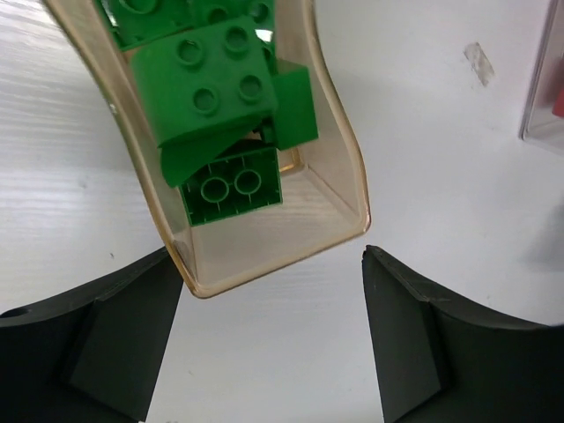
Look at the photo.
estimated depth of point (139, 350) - 4.2 in
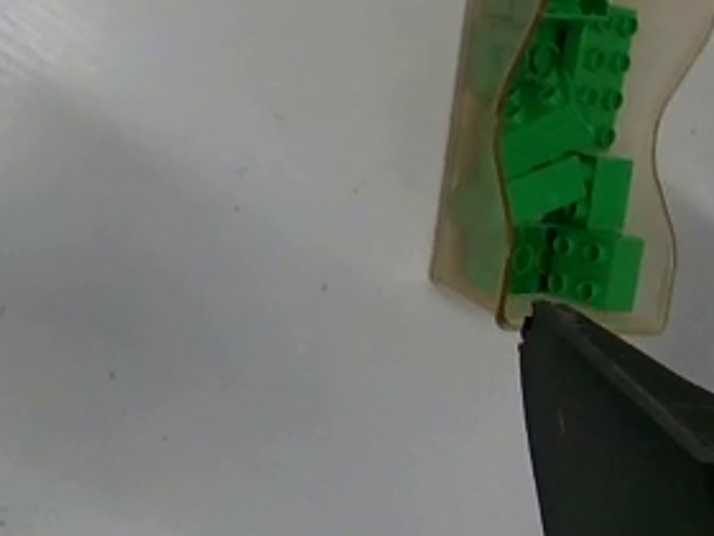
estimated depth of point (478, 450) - 18.7 in
